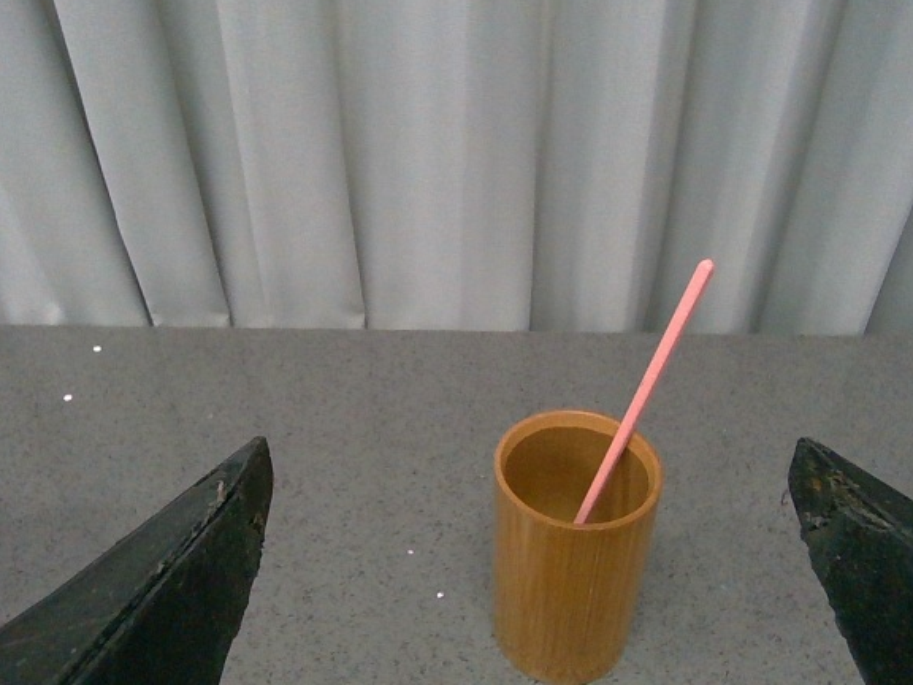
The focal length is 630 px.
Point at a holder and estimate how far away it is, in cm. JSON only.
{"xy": [574, 576], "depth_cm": 29.5}
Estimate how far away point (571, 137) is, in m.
0.595
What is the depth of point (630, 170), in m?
0.577
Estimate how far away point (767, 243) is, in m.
0.637
